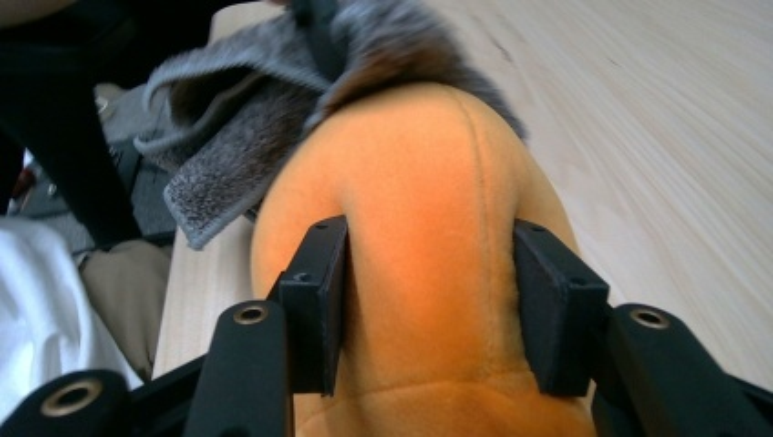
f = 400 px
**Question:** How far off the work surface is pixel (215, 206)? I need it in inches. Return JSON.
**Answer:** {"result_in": 2.4}

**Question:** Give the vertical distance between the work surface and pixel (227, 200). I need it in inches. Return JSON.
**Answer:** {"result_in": 2.4}

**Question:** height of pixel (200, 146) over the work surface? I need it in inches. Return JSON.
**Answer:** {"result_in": 3.1}

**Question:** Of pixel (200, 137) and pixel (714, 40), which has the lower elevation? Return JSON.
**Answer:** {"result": "pixel (714, 40)"}

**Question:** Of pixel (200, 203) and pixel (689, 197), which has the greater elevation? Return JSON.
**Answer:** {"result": "pixel (200, 203)"}

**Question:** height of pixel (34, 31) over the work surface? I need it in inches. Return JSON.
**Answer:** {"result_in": 2.3}

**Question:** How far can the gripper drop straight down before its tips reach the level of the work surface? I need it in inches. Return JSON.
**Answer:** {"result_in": 3.6}

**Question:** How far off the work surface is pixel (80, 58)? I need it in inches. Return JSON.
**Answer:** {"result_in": 1.7}

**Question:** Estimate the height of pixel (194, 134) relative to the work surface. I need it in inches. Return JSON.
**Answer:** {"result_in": 3.3}

